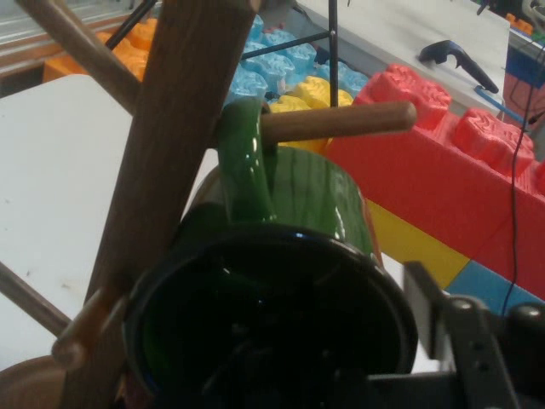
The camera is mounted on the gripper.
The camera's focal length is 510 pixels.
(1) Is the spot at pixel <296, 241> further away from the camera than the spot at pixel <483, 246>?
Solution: No
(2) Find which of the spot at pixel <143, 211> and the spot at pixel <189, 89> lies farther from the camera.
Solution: The spot at pixel <143, 211>
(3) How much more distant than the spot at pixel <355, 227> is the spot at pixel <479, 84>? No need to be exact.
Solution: About 114 centimetres
